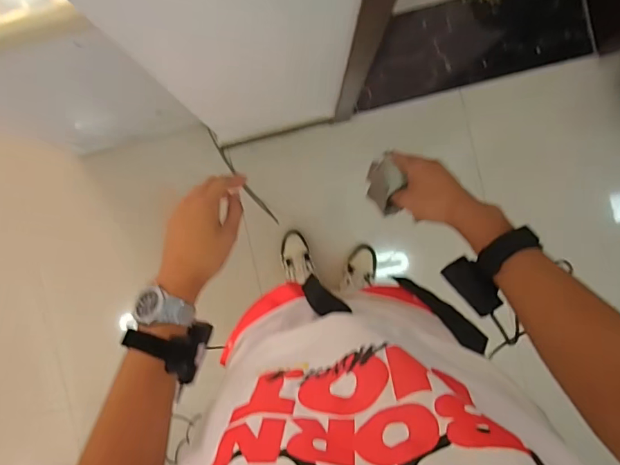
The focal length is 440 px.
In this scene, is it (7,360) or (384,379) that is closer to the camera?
(384,379)

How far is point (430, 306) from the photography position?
689 millimetres

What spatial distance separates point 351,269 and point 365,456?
1.329 metres

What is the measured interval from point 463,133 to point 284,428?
167.2cm

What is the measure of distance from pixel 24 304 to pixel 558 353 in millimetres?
2258

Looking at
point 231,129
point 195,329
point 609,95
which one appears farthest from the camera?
point 609,95

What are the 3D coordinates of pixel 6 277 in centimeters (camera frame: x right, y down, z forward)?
(-145.4, 21.4, 194.5)

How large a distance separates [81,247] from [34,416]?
85.5 cm

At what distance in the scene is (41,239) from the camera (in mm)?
1983

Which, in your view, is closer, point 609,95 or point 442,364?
point 442,364

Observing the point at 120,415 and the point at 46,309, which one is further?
the point at 46,309

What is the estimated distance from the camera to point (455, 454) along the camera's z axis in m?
0.262

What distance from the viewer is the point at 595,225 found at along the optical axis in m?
1.927

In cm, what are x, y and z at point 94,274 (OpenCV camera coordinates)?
(-100.4, 19.4, 193.5)

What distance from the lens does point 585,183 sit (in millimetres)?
1879

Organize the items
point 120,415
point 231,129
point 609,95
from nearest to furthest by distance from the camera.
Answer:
point 120,415 → point 231,129 → point 609,95

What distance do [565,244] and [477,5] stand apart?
1.020 m

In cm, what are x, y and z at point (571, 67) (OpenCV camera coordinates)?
(94.4, -60.6, 173.6)

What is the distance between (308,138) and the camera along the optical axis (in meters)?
1.643

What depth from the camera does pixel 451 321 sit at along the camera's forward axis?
618 millimetres

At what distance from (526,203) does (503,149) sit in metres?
0.256

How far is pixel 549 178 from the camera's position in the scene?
74.11 inches

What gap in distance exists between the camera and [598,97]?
1771 millimetres
